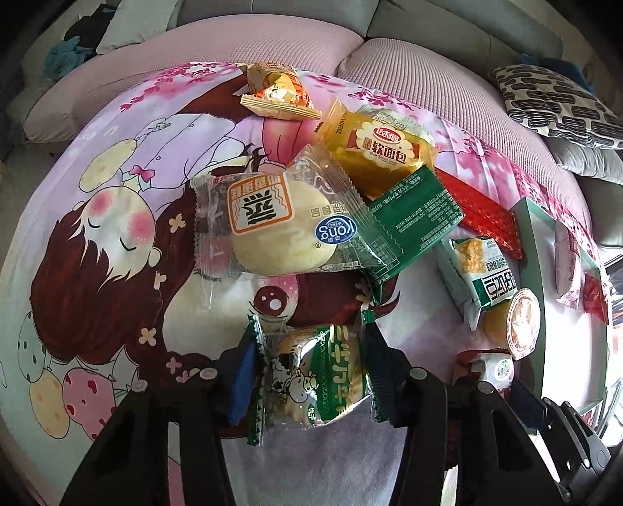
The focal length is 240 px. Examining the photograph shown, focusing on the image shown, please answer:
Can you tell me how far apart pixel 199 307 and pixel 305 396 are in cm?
7.9

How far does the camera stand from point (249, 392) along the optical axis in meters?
0.09

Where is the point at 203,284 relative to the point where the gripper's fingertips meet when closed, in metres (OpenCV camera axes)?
(-0.064, -0.025, 0.002)

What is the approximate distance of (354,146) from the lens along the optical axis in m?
0.14

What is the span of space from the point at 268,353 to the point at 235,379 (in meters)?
0.03

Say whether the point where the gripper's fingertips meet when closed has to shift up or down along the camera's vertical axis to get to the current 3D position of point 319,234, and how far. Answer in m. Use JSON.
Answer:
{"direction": "up", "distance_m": 0.049}

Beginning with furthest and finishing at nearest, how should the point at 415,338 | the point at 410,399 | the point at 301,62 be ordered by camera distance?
the point at 301,62 > the point at 415,338 > the point at 410,399

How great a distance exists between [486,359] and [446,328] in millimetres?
37

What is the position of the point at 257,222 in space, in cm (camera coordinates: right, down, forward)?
(-2.4, -2.1, 10.4)

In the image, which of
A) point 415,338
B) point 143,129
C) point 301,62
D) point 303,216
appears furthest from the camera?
point 301,62

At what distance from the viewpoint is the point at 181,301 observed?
12.7cm

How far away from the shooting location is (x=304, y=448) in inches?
4.16

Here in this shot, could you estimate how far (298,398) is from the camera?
9.1cm

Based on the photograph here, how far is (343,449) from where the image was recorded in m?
0.11

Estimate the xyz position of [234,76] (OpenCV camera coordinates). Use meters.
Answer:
(-0.093, -0.234, 0.212)

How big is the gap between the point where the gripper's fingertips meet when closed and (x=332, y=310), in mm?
18

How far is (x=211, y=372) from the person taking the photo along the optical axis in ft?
0.26

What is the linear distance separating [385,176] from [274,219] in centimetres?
8.7

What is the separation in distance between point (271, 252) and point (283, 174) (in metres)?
0.04

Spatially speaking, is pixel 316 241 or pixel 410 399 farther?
pixel 316 241

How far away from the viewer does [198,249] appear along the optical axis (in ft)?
0.41

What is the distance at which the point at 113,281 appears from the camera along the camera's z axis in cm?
12.1

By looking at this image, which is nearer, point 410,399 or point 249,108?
point 410,399

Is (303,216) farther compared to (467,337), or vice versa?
(467,337)

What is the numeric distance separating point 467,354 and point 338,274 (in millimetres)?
99

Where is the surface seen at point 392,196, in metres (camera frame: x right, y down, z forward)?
(0.047, -0.041, 0.128)

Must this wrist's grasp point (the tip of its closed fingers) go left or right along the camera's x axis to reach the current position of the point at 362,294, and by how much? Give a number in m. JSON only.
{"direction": "right", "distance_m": 0.032}
